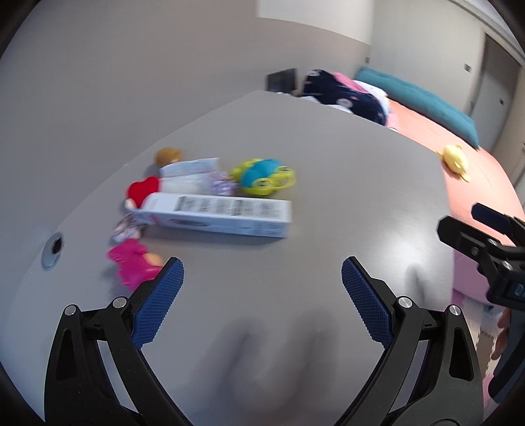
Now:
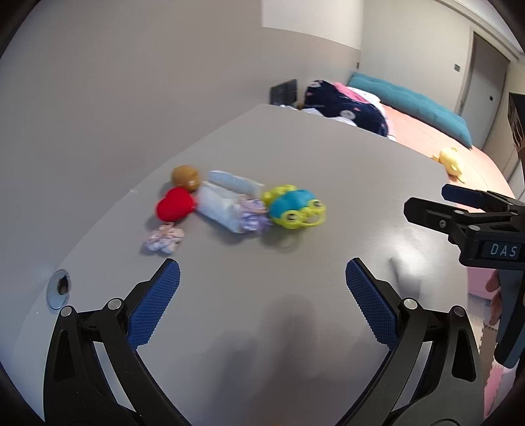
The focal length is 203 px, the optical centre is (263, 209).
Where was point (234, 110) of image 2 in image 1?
[227, 95]
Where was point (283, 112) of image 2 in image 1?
[279, 98]
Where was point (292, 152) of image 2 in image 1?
[275, 132]
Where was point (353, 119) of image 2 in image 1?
[350, 107]
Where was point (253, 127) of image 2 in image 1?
[244, 111]
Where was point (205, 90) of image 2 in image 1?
[198, 76]
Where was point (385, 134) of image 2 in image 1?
[383, 124]
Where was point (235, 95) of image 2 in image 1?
[228, 81]
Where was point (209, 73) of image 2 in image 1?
[202, 60]
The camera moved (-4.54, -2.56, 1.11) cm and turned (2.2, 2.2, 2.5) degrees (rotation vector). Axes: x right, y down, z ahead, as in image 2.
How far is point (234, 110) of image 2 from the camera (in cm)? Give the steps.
Match in image 1: (227, 95)
Lens distortion: too large to triangulate
Depth ≈ 41.1 cm
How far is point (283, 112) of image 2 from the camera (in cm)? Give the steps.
Match in image 1: (279, 98)
Lens distortion: too large to triangulate
Depth ≈ 45.1 cm
